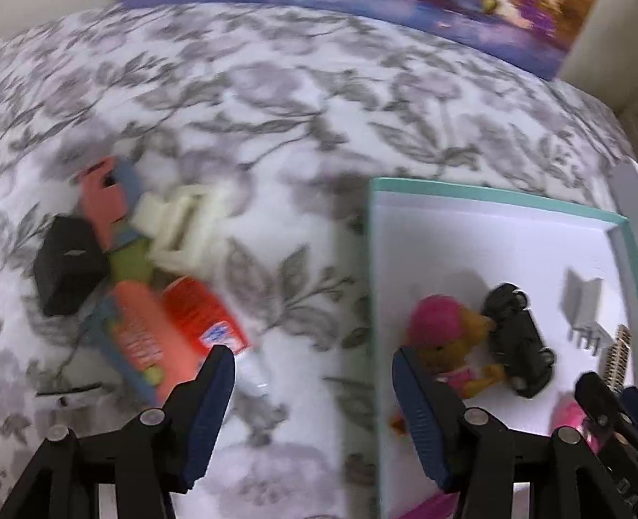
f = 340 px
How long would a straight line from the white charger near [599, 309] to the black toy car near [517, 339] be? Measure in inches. 3.9 in
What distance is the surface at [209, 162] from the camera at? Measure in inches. 8.7 in
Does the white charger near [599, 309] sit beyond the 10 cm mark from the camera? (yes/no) yes
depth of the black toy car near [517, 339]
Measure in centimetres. 17.5 cm
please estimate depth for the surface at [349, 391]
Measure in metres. 0.180 m
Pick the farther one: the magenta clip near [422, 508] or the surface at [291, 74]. the surface at [291, 74]
